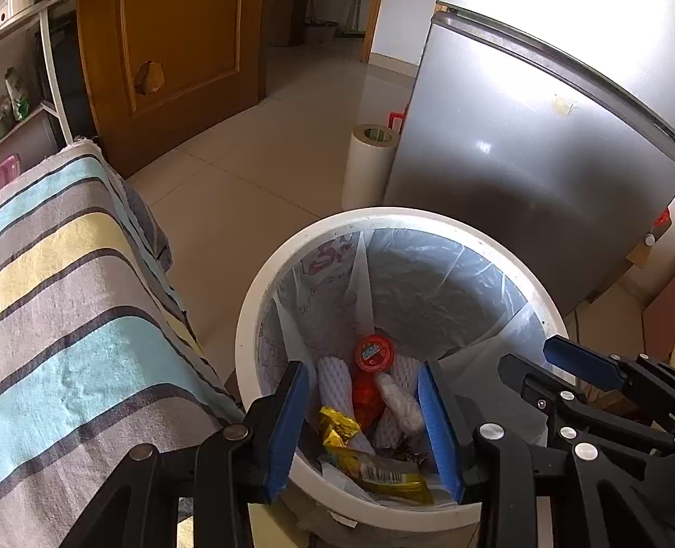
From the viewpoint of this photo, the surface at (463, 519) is 13 centimeters away.
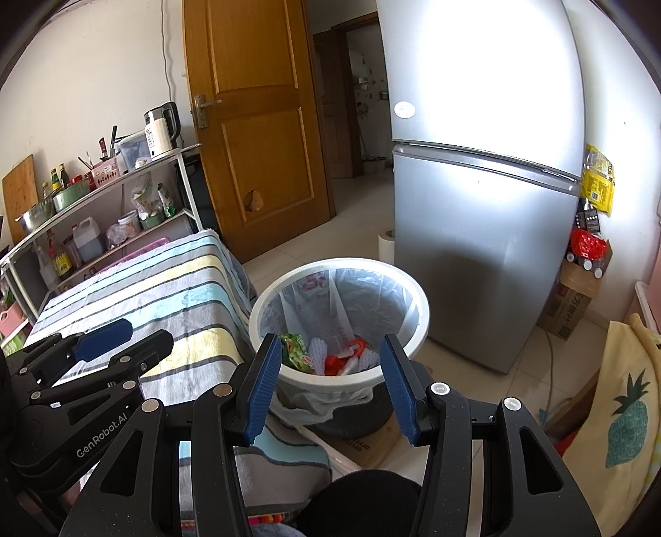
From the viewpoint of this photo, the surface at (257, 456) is 16 centimeters away.
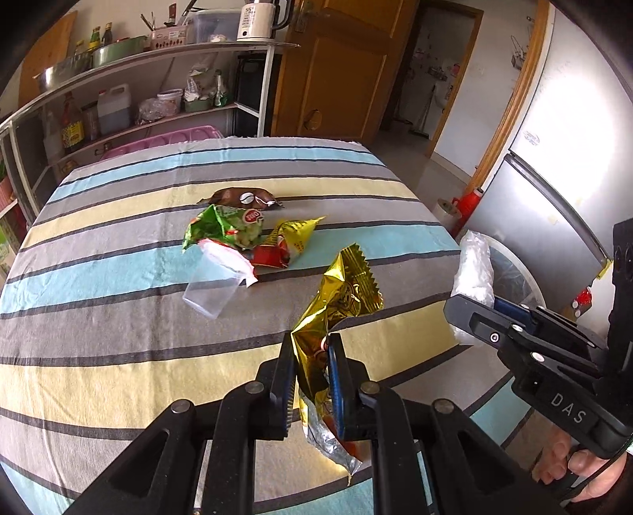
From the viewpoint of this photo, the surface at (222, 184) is 26 centimeters away.
